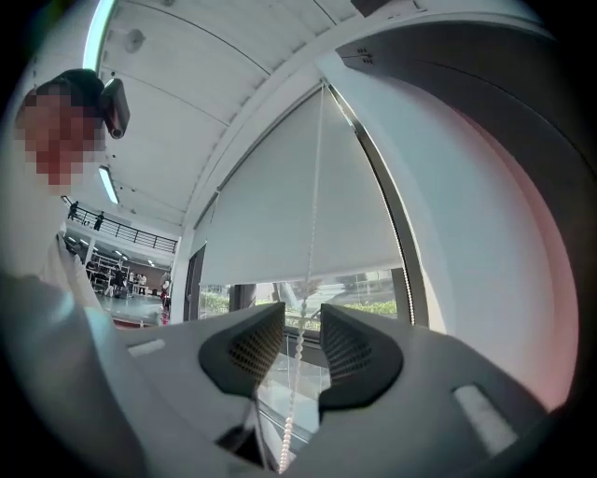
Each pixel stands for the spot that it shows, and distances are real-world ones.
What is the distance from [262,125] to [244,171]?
39.7 cm

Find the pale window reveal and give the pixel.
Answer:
(466,234)

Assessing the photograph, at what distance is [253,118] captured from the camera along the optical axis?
874 millimetres

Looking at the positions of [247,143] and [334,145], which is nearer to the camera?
[334,145]

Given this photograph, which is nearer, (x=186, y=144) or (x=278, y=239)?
(x=278, y=239)

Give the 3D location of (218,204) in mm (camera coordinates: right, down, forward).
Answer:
(-940, -361, 1413)

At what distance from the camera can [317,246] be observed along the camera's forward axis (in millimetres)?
428

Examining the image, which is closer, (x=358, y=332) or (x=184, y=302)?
(x=358, y=332)

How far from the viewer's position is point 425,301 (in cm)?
23.0

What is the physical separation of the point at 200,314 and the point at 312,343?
194.4cm

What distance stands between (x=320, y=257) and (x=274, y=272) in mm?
198

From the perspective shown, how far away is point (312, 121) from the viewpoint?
62.3cm

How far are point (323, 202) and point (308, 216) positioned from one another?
70mm

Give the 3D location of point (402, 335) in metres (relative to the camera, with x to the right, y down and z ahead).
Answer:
(0.047, 0.046, 0.050)

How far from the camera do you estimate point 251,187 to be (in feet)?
2.837

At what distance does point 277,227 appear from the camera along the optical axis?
57.2 centimetres

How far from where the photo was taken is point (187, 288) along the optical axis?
2102 mm

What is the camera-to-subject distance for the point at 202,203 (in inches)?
72.40
